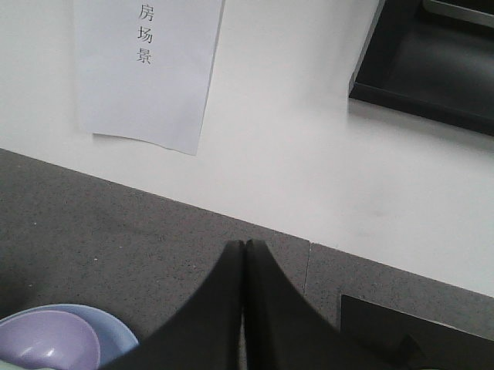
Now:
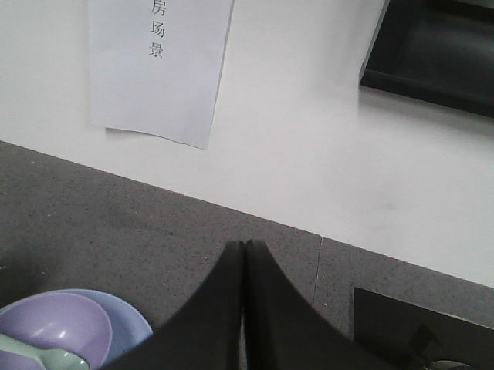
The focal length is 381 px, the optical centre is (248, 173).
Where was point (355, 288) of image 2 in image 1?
[342, 295]
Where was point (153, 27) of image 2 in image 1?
[140, 32]
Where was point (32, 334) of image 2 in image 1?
[20, 353]
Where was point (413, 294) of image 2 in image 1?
[399, 300]
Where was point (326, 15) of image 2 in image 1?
[316, 26]
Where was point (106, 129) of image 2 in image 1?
[94, 135]
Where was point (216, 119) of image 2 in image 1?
[205, 126]
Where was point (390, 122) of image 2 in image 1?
[380, 133]
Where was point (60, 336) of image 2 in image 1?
[48, 354]
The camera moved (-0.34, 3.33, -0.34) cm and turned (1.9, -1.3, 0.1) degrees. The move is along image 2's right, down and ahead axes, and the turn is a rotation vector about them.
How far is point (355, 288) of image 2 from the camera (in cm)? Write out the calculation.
In image 1: (342, 295)
Lens distortion: small
With the camera's turn undone = (342, 295) rotated by (-1.9, 1.3, -0.1) degrees = (353, 310)
Shift in y = 310 - 288 = 22 px
Pixels from centre = 310 - 173 = 137 px
Depth = (focal length * move down - pixels from centre * move ahead) / shift = (381 * 3.33 - 137 * (-0.34)) / 22 = (1268.73 - (-46.58)) / 22 = 1315.31 / 22 = 59.8 cm
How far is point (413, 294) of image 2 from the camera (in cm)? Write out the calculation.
In image 1: (399, 300)
Lens distortion: small
With the camera's turn undone = (399, 300) rotated by (-1.9, 1.3, -0.1) degrees = (411, 315)
Shift in y = 315 - 294 = 21 px
Pixels from centre = 315 - 173 = 142 px
Depth = (focal length * move down - pixels from centre * move ahead) / shift = (381 * 3.33 - 142 * (-0.34)) / 21 = (1268.73 - (-48.28)) / 21 = 1317.01 / 21 = 62.7 cm
